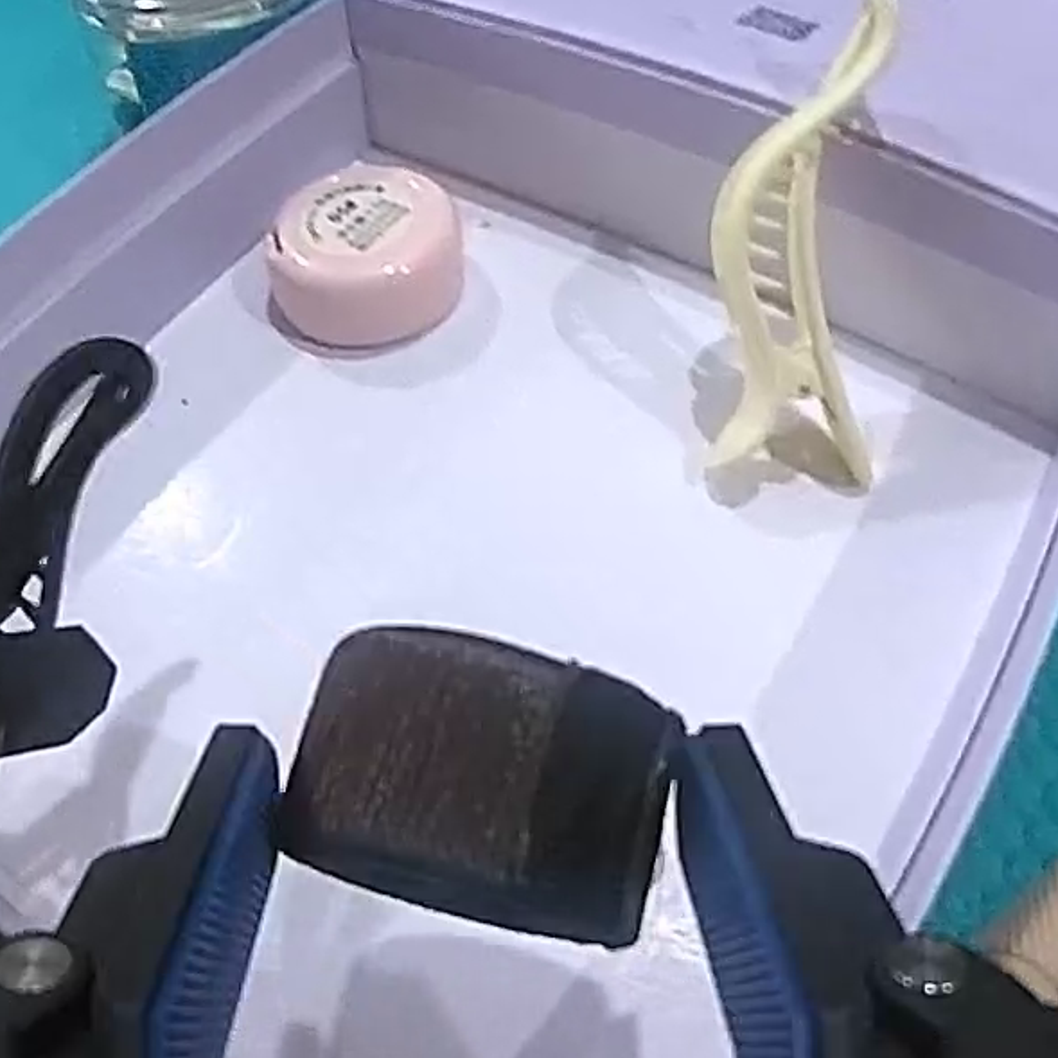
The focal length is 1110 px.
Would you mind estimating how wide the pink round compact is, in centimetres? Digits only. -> 4.9
